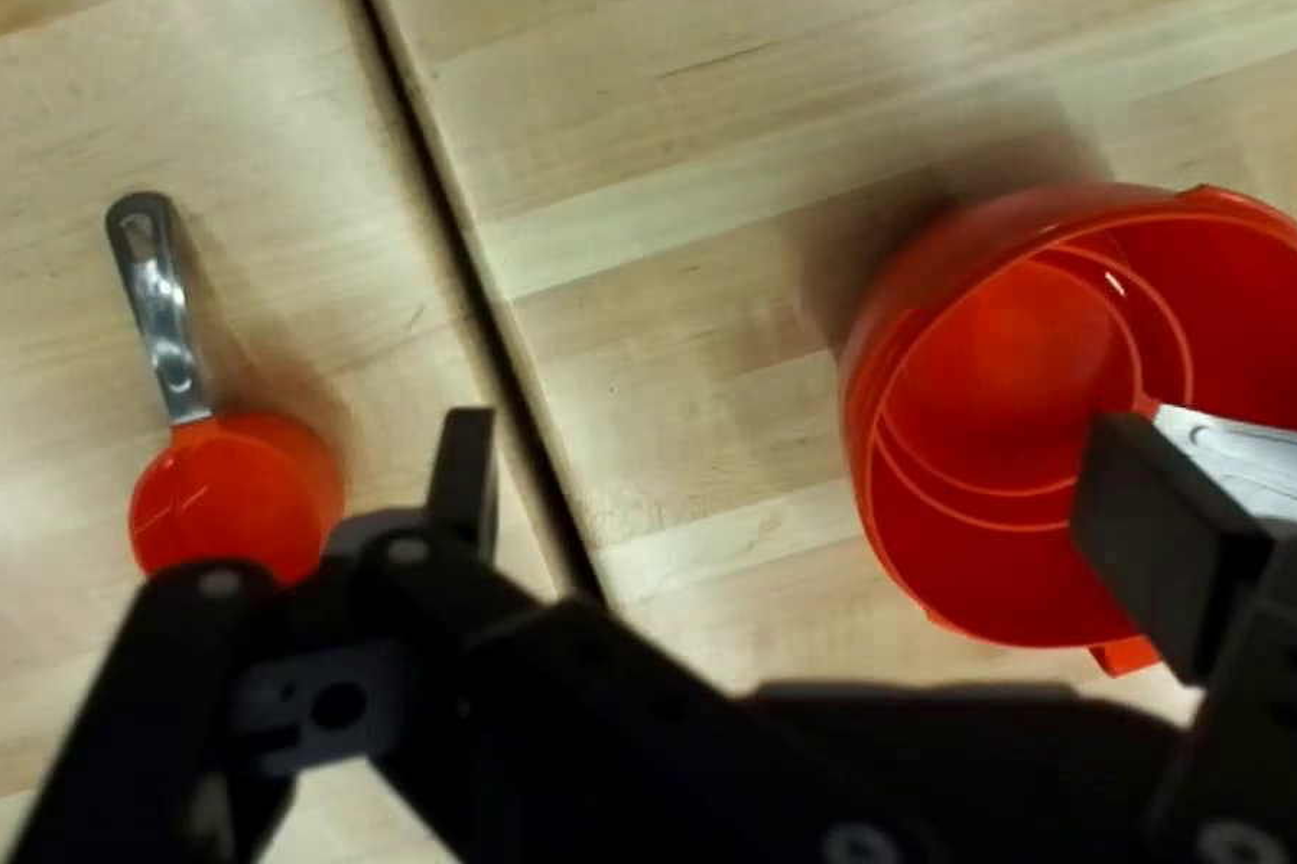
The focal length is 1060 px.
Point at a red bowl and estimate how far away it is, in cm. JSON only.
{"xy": [978, 597], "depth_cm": 31.0}
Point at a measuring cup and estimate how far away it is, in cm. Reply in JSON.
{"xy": [237, 496], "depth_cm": 33.4}
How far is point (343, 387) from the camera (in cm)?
35.3
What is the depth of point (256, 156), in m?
0.320
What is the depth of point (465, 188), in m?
0.328
